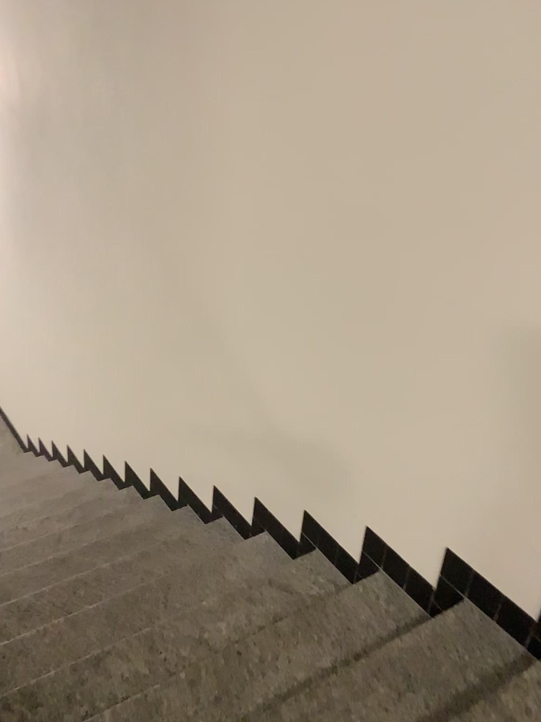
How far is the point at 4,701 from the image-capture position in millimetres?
2021

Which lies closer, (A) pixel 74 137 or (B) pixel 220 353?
(B) pixel 220 353

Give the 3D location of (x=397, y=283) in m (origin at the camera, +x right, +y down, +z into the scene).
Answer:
(0.34, -0.21, 1.97)

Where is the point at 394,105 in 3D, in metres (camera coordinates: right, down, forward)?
(0.31, -0.63, 1.84)

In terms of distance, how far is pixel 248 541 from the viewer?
113 inches

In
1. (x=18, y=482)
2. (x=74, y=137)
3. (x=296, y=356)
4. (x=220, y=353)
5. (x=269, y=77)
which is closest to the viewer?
(x=269, y=77)

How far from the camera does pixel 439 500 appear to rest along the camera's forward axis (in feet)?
6.58

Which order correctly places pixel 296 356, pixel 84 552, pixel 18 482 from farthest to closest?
pixel 18 482 → pixel 84 552 → pixel 296 356

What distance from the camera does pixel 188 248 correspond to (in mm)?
2876

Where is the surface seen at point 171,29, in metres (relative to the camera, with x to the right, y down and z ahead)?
(-0.35, -1.16, 2.63)

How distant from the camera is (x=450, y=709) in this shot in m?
1.54

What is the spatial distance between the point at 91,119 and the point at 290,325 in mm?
1597

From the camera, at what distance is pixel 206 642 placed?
6.87 feet

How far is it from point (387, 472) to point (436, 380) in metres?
0.38

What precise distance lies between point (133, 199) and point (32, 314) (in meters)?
1.87

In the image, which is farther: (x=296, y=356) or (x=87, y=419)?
(x=87, y=419)

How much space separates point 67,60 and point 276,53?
5.42ft

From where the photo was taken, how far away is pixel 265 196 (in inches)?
93.9

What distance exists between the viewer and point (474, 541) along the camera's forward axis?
193 centimetres

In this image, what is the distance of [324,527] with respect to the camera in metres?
2.51

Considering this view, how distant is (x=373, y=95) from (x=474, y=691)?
1.44 meters

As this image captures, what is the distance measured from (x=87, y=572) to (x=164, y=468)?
820 millimetres

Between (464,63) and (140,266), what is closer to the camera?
(464,63)
